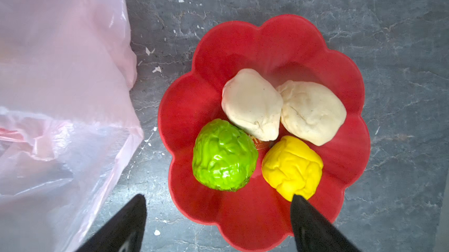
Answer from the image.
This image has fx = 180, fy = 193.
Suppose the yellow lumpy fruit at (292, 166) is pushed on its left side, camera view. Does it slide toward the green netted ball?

No

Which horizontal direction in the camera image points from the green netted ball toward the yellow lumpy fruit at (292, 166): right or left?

Right

